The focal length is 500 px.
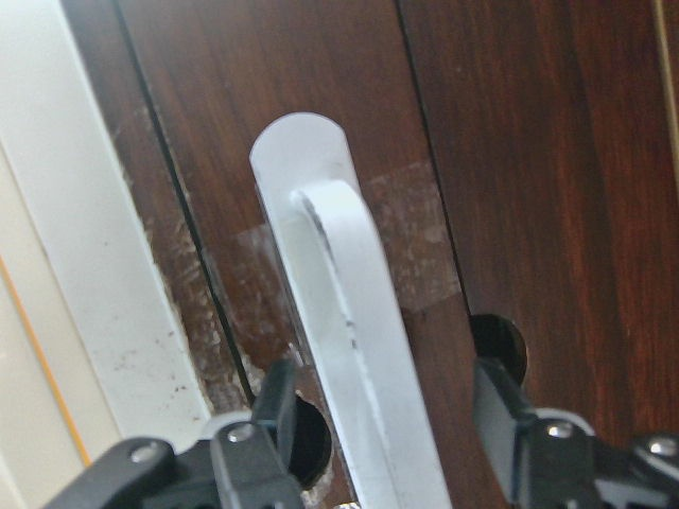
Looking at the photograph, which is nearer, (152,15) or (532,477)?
(532,477)

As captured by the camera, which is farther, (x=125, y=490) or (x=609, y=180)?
(x=609, y=180)

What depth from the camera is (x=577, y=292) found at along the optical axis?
0.188m

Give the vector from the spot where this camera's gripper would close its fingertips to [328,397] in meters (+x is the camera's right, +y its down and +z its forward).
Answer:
(-0.018, 0.008, 0.002)

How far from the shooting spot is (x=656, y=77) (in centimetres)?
18.2

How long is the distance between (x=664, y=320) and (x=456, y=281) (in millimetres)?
94

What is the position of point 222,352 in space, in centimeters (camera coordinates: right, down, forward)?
(-3.9, 3.1, 15.4)

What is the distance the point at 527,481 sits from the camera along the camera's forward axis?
0.084 metres

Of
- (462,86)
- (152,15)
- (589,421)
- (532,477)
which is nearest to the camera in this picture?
(532,477)

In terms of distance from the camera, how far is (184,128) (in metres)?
0.143

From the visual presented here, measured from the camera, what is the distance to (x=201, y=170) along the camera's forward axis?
14.5 cm

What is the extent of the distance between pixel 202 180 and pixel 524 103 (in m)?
0.111

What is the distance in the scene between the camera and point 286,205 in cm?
14.8

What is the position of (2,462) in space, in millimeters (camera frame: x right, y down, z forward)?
(-102, 62, 146)

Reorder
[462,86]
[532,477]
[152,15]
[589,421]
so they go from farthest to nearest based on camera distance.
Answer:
[589,421] → [462,86] → [152,15] → [532,477]

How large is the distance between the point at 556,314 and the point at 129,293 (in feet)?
0.489

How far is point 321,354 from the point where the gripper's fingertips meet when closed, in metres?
0.021

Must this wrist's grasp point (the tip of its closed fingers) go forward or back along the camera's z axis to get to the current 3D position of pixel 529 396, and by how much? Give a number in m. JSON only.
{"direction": "forward", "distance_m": 0.030}

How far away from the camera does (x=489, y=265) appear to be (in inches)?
6.96

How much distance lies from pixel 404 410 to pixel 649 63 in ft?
0.506

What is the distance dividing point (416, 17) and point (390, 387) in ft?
0.374

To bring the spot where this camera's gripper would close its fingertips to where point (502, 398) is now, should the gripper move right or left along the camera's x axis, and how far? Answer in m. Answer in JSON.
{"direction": "right", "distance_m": 0.027}

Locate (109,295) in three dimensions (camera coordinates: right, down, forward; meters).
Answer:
(-0.071, 0.013, 0.148)

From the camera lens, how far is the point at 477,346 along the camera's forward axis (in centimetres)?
18.1

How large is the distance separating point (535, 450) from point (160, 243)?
0.111 metres

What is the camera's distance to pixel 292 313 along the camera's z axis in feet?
0.516

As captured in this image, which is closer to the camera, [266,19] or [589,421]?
[266,19]
